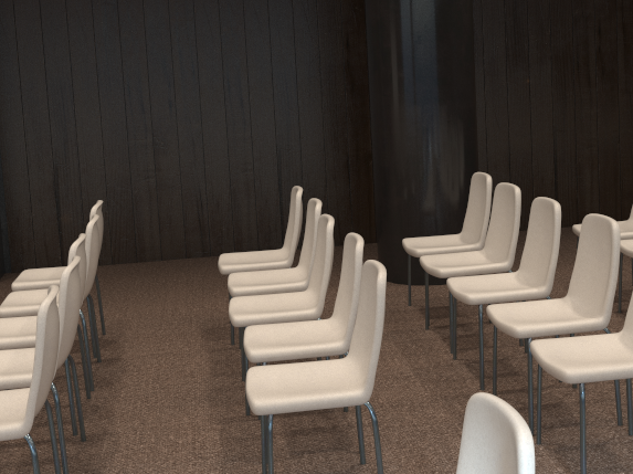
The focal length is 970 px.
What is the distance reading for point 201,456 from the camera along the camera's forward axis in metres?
4.30

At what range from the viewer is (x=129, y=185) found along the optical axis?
841cm

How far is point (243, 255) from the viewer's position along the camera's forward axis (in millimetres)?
6227

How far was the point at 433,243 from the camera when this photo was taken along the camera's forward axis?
6.33m

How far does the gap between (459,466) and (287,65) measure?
21.0 ft

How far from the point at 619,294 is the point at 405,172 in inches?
68.7

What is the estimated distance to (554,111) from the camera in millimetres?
8840

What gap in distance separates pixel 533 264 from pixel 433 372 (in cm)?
79

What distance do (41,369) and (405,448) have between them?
5.38ft

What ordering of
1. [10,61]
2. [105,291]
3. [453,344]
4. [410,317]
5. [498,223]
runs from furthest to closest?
1. [10,61]
2. [105,291]
3. [410,317]
4. [498,223]
5. [453,344]

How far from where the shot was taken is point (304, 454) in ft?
14.0

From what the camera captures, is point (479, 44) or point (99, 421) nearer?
point (99, 421)

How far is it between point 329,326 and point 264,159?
13.8ft

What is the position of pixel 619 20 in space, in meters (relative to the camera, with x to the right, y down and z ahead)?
(2.79, -1.99, 8.78)

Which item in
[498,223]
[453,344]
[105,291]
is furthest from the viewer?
[105,291]

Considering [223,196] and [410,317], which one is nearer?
[410,317]

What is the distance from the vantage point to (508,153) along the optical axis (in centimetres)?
885

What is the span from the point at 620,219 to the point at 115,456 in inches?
242

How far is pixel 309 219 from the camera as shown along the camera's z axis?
564 centimetres

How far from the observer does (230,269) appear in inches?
231

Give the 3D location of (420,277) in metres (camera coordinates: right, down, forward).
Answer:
(0.76, 0.29, 7.12)

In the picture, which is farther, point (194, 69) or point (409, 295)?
point (194, 69)

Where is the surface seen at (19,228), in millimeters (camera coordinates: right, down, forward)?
(-2550, -81, 8346)
